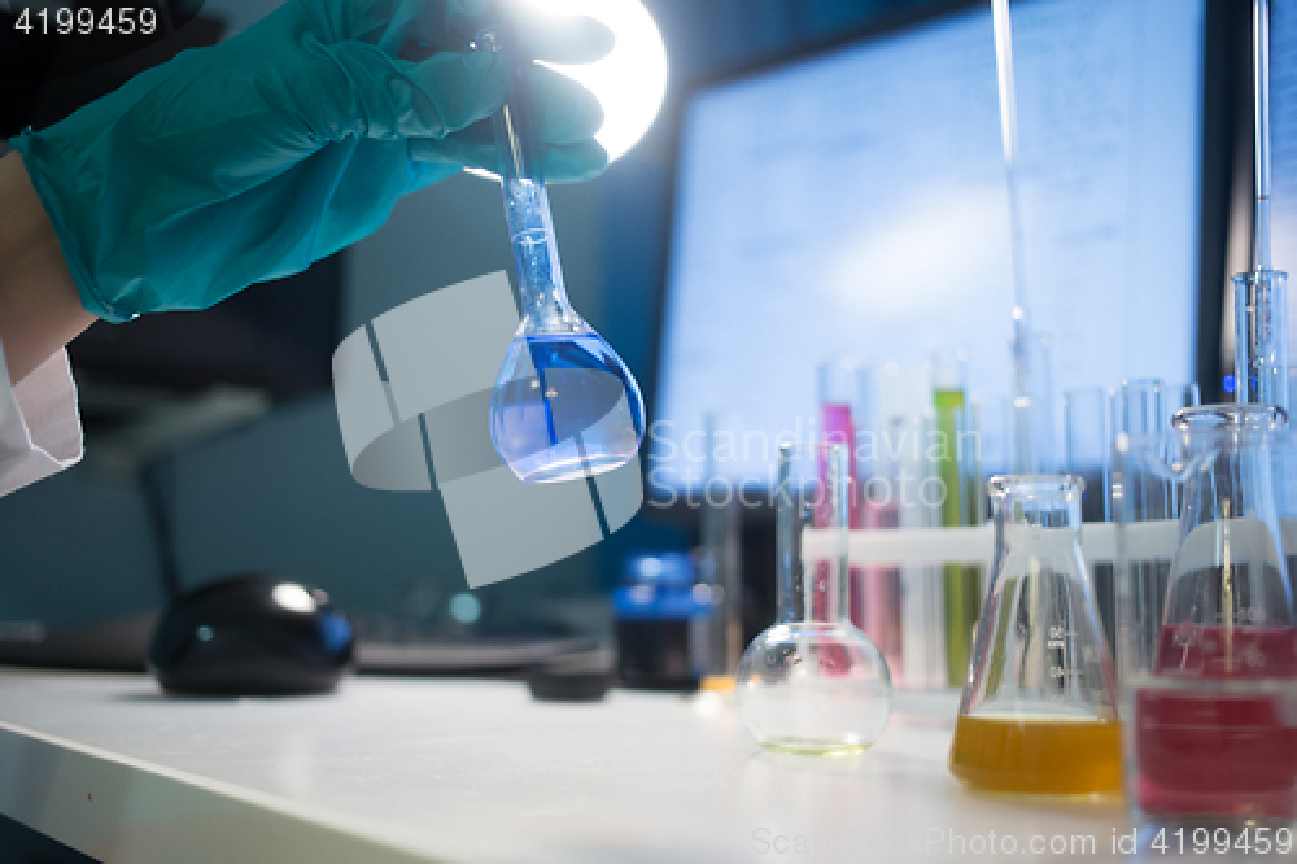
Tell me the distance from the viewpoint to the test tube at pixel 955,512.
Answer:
65.3 cm
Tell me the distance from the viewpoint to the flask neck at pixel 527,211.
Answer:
53.2 cm
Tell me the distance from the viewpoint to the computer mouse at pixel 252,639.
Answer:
69.8 cm
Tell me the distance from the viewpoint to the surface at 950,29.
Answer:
83.3 cm
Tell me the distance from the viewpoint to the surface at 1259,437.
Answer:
39.7 cm
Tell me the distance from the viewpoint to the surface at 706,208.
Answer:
94.8 cm
